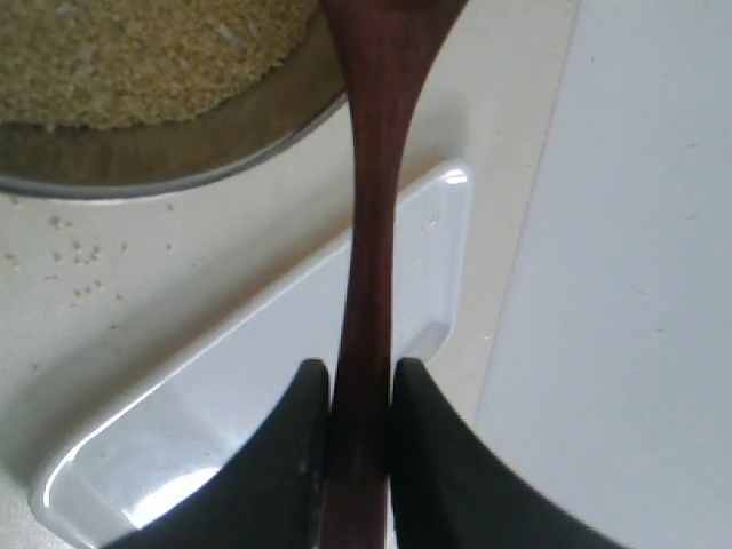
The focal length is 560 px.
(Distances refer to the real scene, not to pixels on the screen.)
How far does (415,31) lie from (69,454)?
0.19 m

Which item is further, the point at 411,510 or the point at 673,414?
the point at 673,414

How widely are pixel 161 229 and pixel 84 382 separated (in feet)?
0.21

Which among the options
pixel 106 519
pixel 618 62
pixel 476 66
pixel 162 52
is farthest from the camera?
pixel 618 62

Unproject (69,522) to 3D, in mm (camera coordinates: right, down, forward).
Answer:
(-120, 111, 233)

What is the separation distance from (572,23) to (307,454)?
1.090 ft

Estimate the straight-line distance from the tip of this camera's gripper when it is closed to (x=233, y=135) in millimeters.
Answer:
63

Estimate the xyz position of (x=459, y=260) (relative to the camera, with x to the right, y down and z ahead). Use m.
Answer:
(0.064, 0.006, 0.377)

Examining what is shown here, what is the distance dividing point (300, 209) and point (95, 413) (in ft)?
0.36

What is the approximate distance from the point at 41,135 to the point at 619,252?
38.5 centimetres

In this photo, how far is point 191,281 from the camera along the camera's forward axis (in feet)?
0.72

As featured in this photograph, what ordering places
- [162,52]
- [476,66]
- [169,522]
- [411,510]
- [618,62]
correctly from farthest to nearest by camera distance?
1. [618,62]
2. [476,66]
3. [162,52]
4. [411,510]
5. [169,522]

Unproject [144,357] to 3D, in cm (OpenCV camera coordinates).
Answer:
(-8.5, 4.2, 22.0)

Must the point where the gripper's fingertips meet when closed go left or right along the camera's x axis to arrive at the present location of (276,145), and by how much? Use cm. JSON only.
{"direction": "left", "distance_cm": 1.9}

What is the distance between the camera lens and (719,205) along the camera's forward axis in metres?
0.33

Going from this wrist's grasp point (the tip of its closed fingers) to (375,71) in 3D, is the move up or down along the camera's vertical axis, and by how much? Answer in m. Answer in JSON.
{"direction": "up", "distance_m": 0.065}

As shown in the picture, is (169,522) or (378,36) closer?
(169,522)

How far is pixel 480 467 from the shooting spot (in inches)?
3.09

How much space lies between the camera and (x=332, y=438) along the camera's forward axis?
0.325 ft

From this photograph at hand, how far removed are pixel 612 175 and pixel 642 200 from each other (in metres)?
0.03

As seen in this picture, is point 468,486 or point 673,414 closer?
point 468,486

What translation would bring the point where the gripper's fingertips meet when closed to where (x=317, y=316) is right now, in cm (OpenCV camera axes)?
(-2.4, 0.3, 17.5)

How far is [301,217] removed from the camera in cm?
24.7

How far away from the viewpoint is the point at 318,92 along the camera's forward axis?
5.15 inches

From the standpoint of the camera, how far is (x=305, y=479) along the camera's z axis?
7.5cm

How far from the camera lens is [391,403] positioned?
105 millimetres

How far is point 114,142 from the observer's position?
0.11 metres
